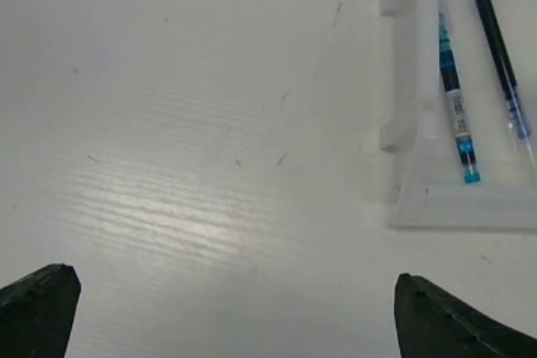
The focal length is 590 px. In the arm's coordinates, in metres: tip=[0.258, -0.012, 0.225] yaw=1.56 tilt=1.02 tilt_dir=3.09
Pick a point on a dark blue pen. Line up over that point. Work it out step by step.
Dark blue pen: at (485, 5)
Spot straight below the gripper: (222, 290)
Offset right in the picture ~ 0.164 m
Offset up in the picture ~ 0.182 m
Picture right, in the arm's axes = (cos(yaw), sin(yaw)) = (cos(1.56), sin(1.56)) = (0.011, 1.000)
Picture up, in the arm's axes = (-sin(yaw), cos(yaw)) = (-1.000, 0.011)
Move = offset right * picture right + offset up * picture up = 0.164 * (0.011, 1.000) + 0.182 * (-1.000, 0.011) = (-0.180, 0.166) m
Goal = tip + move = (0.258, -0.012) + (-0.180, 0.166) = (0.078, 0.154) m
Distance to move = sqrt((-0.180)**2 + 0.166**2) = 0.245 m
Already lined up (within 0.02 m)? 0.245 >= 0.02, so no
